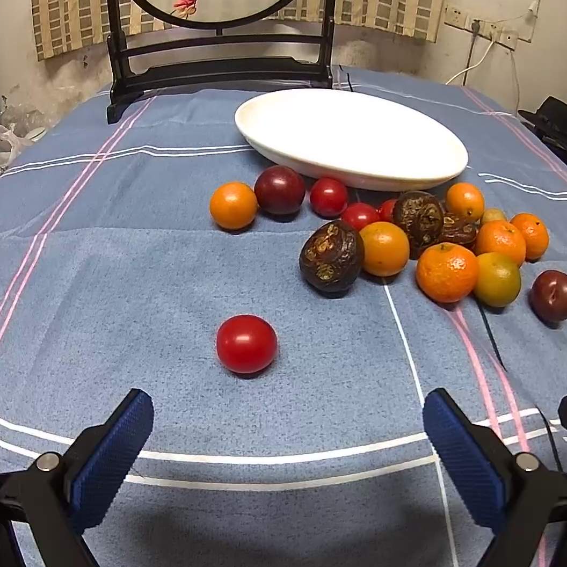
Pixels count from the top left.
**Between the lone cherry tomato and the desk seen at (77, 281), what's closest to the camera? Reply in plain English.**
That's the lone cherry tomato.

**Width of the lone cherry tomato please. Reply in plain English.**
That'd be about 31 millimeters.

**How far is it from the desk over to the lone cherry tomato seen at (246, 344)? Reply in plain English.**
Roughly 146 millimeters.

